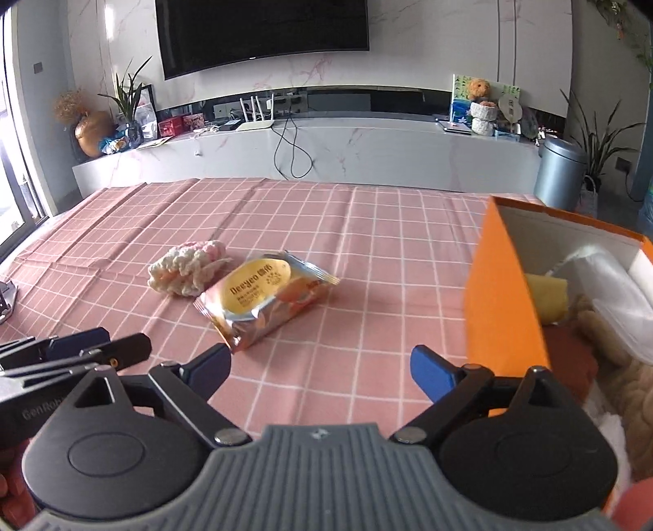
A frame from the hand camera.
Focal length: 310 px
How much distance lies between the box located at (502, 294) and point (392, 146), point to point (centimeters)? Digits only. 131.3
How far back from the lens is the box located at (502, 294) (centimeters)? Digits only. 17.4
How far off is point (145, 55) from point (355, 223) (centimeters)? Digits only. 199.4
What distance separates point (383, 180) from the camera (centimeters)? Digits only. 143.1
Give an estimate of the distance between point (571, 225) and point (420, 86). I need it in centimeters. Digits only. 145.2
